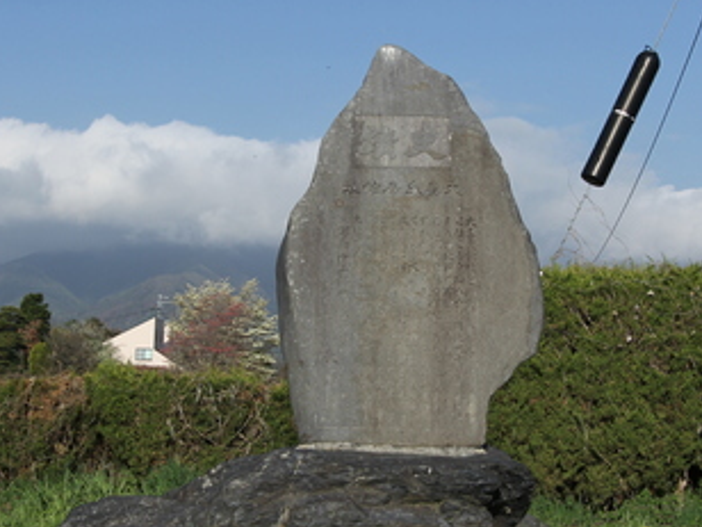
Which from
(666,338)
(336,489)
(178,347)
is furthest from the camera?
(178,347)

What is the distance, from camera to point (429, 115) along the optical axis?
6969mm

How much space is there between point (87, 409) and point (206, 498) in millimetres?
4595

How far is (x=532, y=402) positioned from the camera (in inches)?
371

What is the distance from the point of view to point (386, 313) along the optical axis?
6705mm

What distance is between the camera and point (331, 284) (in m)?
6.72

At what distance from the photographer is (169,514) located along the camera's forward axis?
6.27 metres

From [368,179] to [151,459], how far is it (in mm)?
4533

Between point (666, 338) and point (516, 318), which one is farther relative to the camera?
point (666, 338)

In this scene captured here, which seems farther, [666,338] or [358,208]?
[666,338]

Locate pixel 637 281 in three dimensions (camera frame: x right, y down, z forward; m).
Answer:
(2.39, 0.15, 9.45)

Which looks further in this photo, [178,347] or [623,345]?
[178,347]

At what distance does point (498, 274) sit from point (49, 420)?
5328 millimetres

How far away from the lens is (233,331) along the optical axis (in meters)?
46.8

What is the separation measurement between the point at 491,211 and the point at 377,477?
1806 millimetres

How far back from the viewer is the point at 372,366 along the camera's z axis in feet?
21.9

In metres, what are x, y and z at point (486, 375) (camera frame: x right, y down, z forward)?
(0.80, 0.66, 6.71)

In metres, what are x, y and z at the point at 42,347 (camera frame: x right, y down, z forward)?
(-10.54, 2.89, 39.18)

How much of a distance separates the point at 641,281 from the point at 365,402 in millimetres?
3693

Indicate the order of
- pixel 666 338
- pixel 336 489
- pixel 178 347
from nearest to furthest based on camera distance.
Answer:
1. pixel 336 489
2. pixel 666 338
3. pixel 178 347

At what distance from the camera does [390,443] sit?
6655 millimetres

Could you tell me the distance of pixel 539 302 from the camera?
6.79 metres

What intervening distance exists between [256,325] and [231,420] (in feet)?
127
